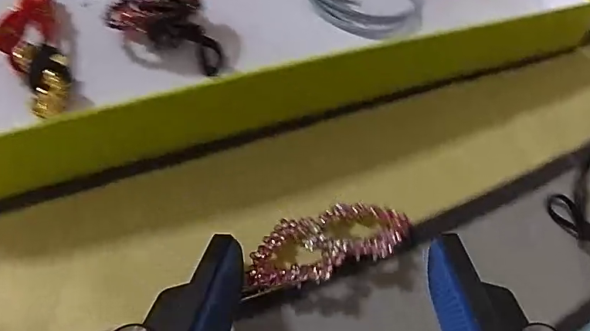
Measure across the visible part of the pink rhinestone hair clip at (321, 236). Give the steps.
Actual span ≈ 1.7 cm
Endpoints: (316, 216), (332, 272)
Span in the image = sqrt((332 - 316)^2 + (272 - 216)^2) = 58 px
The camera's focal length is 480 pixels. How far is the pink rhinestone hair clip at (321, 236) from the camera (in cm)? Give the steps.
Depth = focal length * actual span / span in the image = 480 * 1.7 / 58 = 14.1 cm
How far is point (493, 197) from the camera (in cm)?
15.5
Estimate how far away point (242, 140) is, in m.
0.149
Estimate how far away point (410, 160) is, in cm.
15.8
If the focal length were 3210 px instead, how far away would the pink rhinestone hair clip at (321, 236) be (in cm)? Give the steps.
Depth = focal length * actual span / span in the image = 3210 * 1.7 / 58 = 94.1 cm
